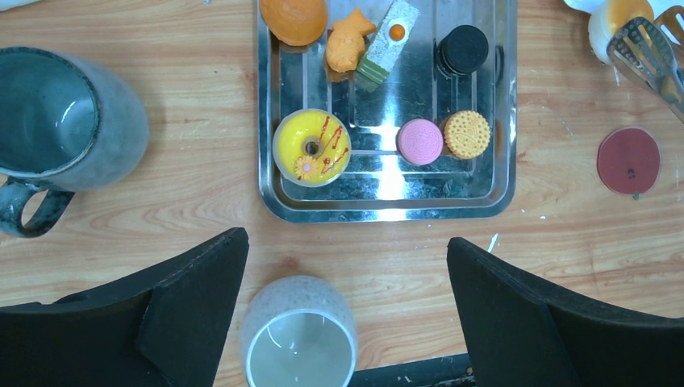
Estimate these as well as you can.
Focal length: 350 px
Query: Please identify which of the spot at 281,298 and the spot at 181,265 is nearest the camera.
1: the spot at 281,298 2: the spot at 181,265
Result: 2: the spot at 181,265
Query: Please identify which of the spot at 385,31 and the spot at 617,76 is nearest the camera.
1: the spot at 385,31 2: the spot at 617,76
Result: 1: the spot at 385,31
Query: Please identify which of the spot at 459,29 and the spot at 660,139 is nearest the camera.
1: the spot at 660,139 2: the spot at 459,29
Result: 2: the spot at 459,29
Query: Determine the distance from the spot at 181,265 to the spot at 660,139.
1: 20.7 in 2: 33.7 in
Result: 1: 20.7 in
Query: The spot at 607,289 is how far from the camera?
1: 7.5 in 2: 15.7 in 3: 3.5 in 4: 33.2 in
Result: 2: 15.7 in
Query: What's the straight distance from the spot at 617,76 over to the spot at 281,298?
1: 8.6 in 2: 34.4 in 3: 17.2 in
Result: 3: 17.2 in
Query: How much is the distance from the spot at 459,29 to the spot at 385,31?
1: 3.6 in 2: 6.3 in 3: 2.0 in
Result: 1: 3.6 in
